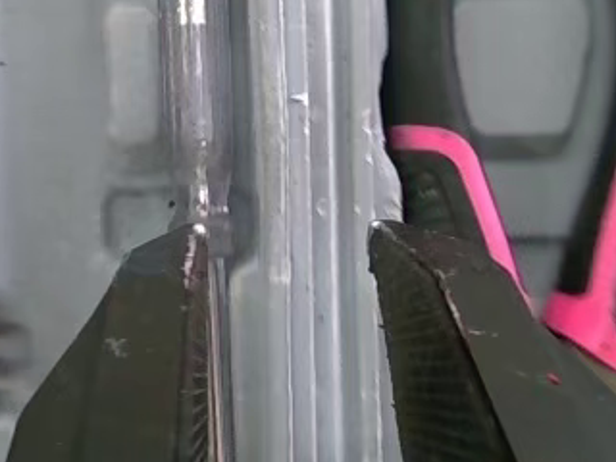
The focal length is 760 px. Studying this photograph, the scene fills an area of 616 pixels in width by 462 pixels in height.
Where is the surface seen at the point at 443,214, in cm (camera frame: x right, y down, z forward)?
(2.3, -0.3, 13.0)

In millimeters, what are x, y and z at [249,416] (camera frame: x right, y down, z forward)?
(-10, 30, 126)

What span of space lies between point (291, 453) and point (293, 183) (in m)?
0.04

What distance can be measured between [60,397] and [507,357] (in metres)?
0.04

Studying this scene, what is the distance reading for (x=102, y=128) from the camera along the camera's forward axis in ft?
0.43

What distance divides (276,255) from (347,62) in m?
0.03

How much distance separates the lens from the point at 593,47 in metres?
0.14

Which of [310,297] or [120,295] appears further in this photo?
[310,297]

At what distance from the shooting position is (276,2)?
0.12 m

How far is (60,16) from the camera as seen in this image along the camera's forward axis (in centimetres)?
13.2

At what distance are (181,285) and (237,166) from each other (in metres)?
0.05

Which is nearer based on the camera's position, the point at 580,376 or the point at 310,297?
the point at 580,376

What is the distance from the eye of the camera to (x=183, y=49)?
12.7 cm

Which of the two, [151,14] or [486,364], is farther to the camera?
[151,14]

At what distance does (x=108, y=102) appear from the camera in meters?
0.13

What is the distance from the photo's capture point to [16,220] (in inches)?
5.22

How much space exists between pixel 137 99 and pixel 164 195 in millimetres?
18

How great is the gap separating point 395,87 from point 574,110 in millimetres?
36

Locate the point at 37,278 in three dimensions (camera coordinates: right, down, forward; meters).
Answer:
(-0.049, 0.008, 0.133)

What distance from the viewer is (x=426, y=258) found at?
0.272 ft

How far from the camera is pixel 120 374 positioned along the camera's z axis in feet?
0.21
